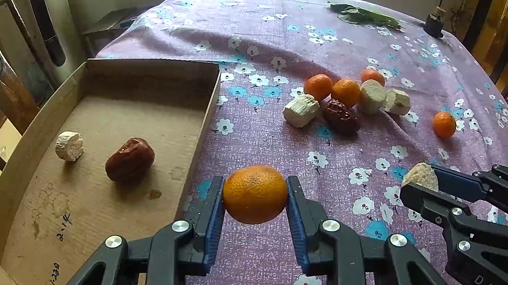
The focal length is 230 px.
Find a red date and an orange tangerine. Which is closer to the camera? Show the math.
Red date: at (130, 159), depth ≈ 16.6 cm
Orange tangerine: at (255, 194), depth ≈ 10.1 cm
Comparison: 10.1 < 16.6
Closer to the camera: orange tangerine
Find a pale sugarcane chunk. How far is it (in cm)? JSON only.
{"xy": [69, 146], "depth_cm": 16.7}
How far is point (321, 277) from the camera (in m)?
0.13
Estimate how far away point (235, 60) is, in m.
0.32
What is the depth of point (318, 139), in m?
0.23
